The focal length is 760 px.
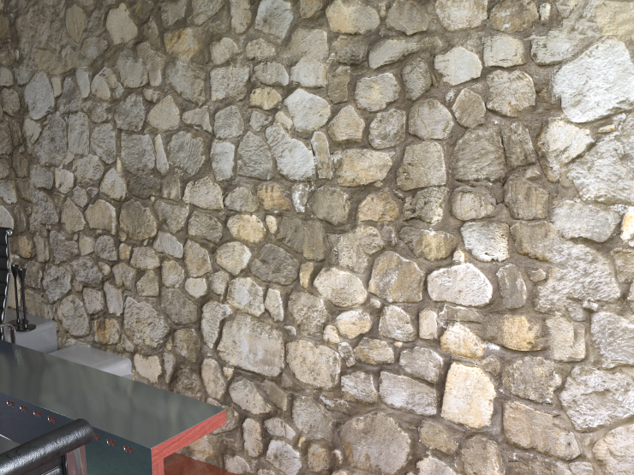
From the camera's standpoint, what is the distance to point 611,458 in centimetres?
228

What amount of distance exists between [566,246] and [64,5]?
7.80 feet

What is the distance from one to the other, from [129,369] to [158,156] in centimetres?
100

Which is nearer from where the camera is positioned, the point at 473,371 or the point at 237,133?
the point at 473,371

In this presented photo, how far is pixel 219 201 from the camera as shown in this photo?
2958 mm

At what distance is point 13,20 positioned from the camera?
351 centimetres

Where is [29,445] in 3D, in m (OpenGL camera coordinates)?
(-0.44, -0.32, -1.15)

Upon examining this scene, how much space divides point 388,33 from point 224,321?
1313 mm

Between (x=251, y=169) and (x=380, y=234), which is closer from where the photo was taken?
(x=380, y=234)

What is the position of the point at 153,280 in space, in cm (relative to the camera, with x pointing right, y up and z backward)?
(-70, -18, -325)

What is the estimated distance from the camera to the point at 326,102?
2606 millimetres

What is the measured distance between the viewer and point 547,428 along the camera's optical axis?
237cm

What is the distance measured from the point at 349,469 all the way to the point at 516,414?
2.29 ft

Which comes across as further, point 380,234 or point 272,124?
point 272,124

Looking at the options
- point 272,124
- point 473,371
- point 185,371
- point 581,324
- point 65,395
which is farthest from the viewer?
point 185,371

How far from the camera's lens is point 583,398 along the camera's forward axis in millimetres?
2288

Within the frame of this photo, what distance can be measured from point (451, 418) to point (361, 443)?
38cm

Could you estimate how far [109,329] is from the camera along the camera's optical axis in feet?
11.4

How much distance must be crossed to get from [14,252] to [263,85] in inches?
71.9

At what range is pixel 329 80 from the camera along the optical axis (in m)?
2.59

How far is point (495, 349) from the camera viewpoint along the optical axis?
2419mm

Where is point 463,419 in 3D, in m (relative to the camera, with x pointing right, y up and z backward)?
(0.47, -0.59, -2.53)

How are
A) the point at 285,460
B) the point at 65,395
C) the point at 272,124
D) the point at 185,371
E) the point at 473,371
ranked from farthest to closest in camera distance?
1. the point at 185,371
2. the point at 285,460
3. the point at 272,124
4. the point at 473,371
5. the point at 65,395
